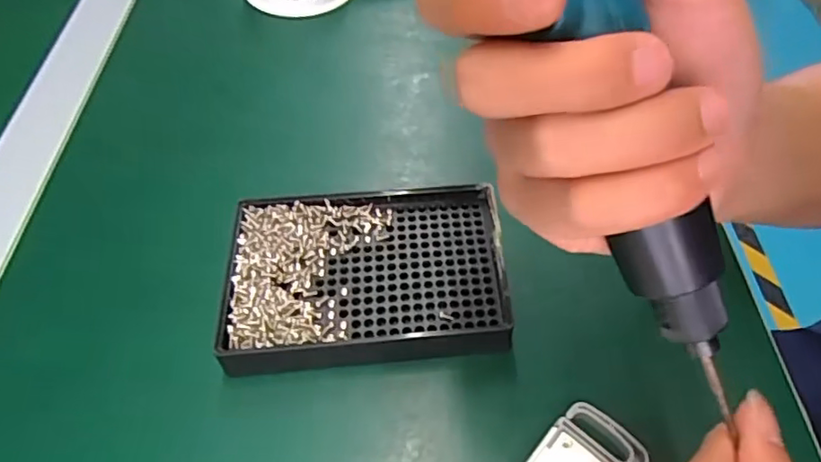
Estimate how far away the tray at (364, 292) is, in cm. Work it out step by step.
Endpoints: (222, 295), (505, 271)
Physical size ≈ 14.8 cm
Apparent size = √((505 - 222)² + (295 - 271)²) = 284 px
Focal length ≈ 580 px
Depth = focal length · physical size / apparent size = 580 · 14.8 / 284 = 30.2 cm
